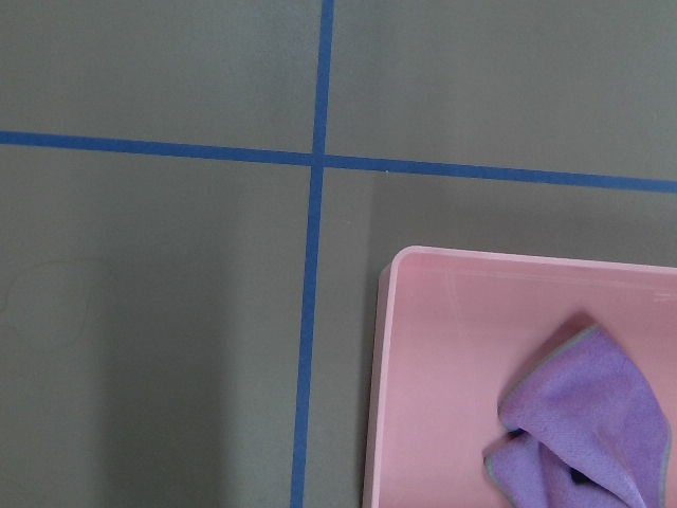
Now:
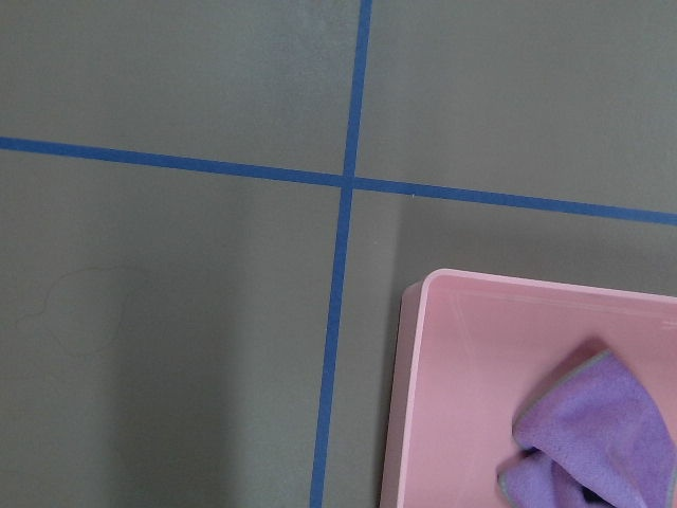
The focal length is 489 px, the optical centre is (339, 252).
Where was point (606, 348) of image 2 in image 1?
[594, 323]
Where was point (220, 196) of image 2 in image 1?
[184, 180]
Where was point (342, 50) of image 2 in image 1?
[306, 21]
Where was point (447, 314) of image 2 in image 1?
[427, 295]
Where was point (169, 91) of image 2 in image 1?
[126, 72]
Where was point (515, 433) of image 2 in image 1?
[501, 414]
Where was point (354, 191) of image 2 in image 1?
[325, 169]
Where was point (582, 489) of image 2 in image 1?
[570, 470]
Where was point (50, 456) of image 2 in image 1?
[20, 456]
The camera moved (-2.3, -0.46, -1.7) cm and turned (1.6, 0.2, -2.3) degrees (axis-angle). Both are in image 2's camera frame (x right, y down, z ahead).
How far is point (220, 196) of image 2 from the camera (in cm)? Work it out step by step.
Same point in image 1: (184, 180)
Lens distortion: small
Without the rotation = (184, 180) rotated by (-1.6, -0.2, 2.3) degrees = (185, 188)
Disparity in x = 185 - 220 = -35 px
Pixels from centre = 185 - 339 = -154 px
Depth = (focal length · move right - pixels from centre · move ahead) / disparity = (489 · (-2.3) - (-154) · (-1.7)) / (-35) = (-1124.7 - 261.8) / (-35) = -1386.5 / (-35) = 39.6 cm
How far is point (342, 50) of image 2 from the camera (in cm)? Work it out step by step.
Same point in image 1: (306, 21)
Lens distortion: small
Without the rotation = (306, 21) rotated by (-1.6, -0.2, 2.3) degrees = (314, 36)
Disparity in x = 314 - 342 = -28 px
Pixels from centre = 314 - 339 = -25 px
Depth = (focal length · move right - pixels from centre · move ahead) / disparity = (489 · (-2.3) - (-25) · (-1.7)) / (-28) = (-1124.7 - 42.5) / (-28) = -1167.2 / (-28) = 41.7 cm
